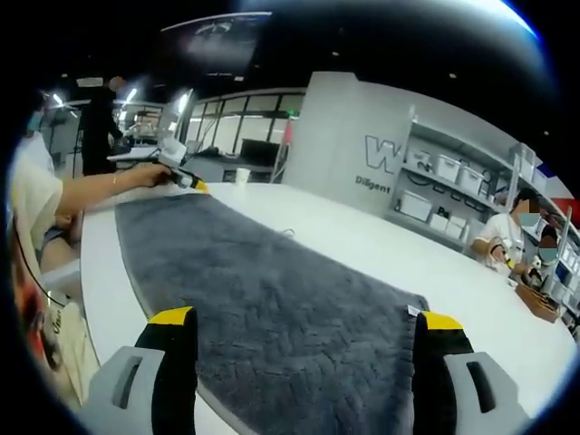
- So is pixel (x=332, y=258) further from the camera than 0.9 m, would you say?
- No
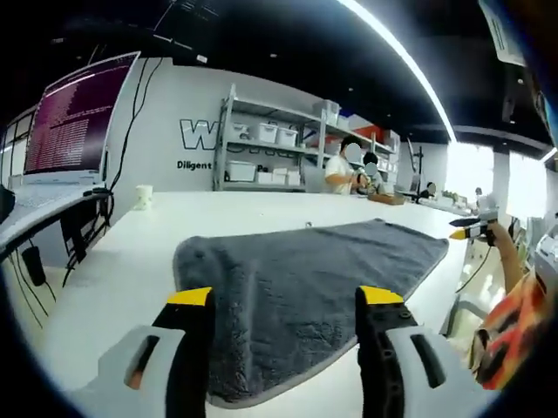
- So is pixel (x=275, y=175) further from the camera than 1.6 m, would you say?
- Yes
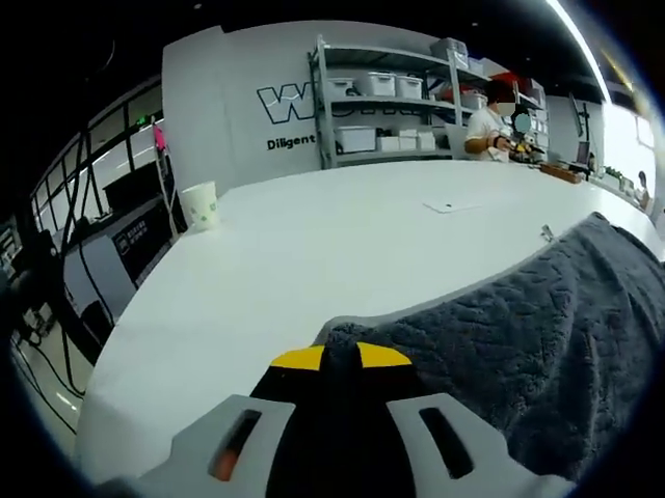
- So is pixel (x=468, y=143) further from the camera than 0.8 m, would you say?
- Yes
